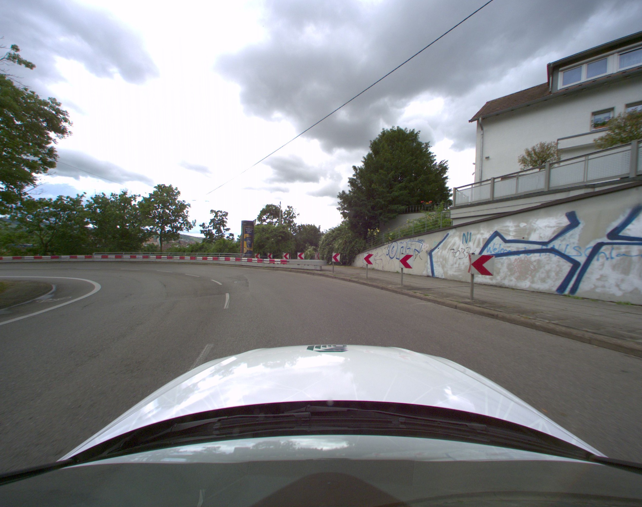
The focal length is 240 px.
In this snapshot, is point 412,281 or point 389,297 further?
point 412,281

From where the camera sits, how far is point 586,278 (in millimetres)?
6764

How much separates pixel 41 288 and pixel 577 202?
79.0 feet

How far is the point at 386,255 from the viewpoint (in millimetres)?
16357

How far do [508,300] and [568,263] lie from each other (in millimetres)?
2552

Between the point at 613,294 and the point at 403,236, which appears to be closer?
the point at 613,294

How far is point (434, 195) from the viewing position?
68.4 ft

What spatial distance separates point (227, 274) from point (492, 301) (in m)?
15.7

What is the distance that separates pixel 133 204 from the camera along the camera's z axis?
3890cm

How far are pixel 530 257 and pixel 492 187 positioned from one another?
3.63 metres

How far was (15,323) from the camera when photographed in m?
6.59

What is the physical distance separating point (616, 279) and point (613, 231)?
4.07 ft

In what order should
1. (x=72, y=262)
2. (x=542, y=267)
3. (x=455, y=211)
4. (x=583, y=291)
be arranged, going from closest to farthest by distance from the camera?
1. (x=583, y=291)
2. (x=542, y=267)
3. (x=455, y=211)
4. (x=72, y=262)

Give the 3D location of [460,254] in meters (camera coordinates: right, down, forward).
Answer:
(6.22, 0.06, 10.78)

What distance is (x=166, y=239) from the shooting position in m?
35.7

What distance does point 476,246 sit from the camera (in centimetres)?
1010

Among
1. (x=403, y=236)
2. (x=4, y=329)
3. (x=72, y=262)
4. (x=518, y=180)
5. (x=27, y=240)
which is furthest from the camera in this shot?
(x=27, y=240)

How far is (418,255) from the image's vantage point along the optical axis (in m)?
13.3

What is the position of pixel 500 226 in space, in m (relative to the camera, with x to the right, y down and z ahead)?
(6.90, -1.01, 9.29)

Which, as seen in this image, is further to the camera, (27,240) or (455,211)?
(27,240)

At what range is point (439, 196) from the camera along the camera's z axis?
22.9m

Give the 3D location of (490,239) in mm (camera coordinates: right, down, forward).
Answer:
(6756, -556, 9624)

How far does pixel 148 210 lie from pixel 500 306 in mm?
41109
